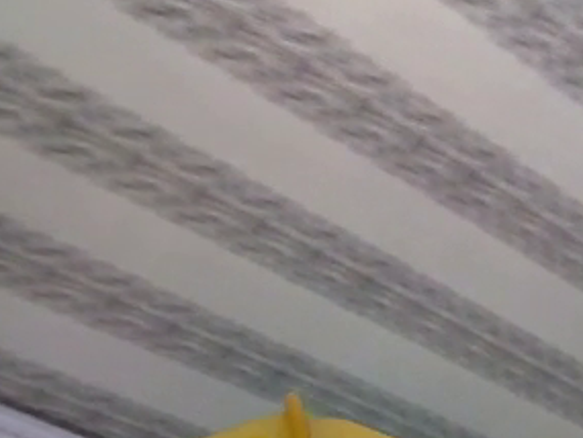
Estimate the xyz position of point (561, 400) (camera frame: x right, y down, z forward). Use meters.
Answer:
(0.285, 0.190, 0.858)

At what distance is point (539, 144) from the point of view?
25.94 inches

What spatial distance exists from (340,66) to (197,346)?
0.987 feet

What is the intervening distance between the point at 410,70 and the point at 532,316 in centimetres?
30.3

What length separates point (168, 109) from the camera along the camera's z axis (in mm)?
599

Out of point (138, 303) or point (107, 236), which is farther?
point (138, 303)

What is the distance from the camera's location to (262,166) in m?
0.64

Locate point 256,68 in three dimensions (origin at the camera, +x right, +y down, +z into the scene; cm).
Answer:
(-2.5, -11.1, 58.8)

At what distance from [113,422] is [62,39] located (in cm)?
39.8

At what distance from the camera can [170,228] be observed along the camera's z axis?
664 mm

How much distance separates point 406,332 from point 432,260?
0.09 metres

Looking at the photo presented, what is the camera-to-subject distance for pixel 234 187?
64.8 cm

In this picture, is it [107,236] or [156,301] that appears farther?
[156,301]

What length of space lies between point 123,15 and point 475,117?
0.927 feet

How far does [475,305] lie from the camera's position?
0.76 metres

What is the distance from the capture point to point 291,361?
773mm

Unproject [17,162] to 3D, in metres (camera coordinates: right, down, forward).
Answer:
(-0.208, -0.043, 0.610)

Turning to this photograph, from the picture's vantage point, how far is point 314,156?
639 mm

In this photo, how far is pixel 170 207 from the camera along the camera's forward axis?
651 millimetres

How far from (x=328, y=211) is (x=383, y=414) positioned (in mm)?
268
